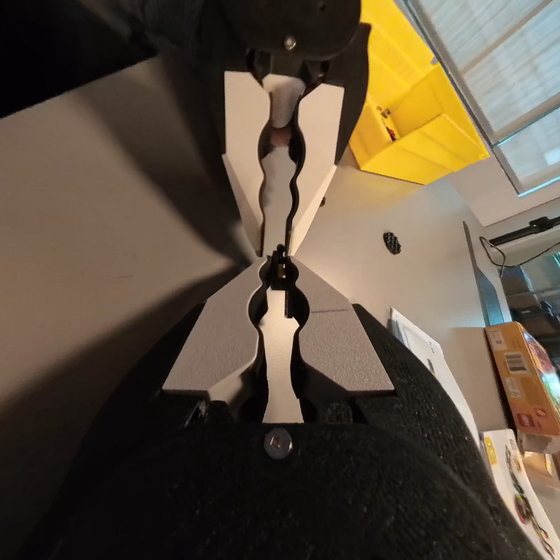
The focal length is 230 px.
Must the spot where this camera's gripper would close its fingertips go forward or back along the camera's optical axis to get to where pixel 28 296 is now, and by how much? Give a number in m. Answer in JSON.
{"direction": "back", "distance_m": 0.058}

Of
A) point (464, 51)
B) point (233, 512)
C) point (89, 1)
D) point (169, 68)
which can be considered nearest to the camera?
point (233, 512)

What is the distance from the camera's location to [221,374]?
0.224 ft

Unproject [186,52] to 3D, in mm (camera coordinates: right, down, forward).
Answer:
(-84, -207, 213)

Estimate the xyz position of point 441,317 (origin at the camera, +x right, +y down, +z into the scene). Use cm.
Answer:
(22.3, 5.2, 32.5)

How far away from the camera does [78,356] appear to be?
0.323ft

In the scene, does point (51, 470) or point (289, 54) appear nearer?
point (51, 470)

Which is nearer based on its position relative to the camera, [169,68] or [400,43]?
[169,68]

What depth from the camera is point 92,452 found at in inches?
2.06

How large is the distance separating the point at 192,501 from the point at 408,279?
32.2 centimetres

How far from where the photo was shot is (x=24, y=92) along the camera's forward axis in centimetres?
18.3

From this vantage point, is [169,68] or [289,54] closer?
[289,54]

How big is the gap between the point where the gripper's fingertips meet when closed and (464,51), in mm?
3023

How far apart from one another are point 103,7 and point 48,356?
13.12 inches

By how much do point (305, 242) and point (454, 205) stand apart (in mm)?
589

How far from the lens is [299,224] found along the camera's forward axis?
0.484ft

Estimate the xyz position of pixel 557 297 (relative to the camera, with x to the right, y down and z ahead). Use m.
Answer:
(3.605, 0.229, 3.055)

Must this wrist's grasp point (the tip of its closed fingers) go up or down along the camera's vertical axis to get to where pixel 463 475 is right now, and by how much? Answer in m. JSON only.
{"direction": "down", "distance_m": 0.054}

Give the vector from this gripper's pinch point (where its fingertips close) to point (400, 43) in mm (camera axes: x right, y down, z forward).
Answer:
(193, -364, 222)

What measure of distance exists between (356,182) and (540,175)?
3.511m

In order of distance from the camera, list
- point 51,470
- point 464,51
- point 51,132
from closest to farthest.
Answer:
point 51,470
point 51,132
point 464,51

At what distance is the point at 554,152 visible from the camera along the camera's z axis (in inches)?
89.94

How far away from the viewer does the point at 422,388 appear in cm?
6.4

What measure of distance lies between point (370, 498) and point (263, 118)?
6.28 inches

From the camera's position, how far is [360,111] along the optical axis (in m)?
0.135

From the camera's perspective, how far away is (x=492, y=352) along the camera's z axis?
0.398 m

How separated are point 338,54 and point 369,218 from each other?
0.195 meters
